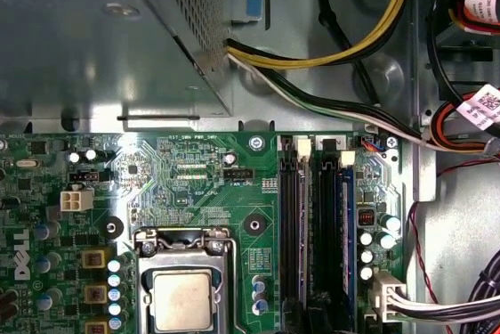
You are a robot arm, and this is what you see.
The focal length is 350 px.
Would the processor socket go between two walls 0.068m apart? yes
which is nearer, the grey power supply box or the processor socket the grey power supply box
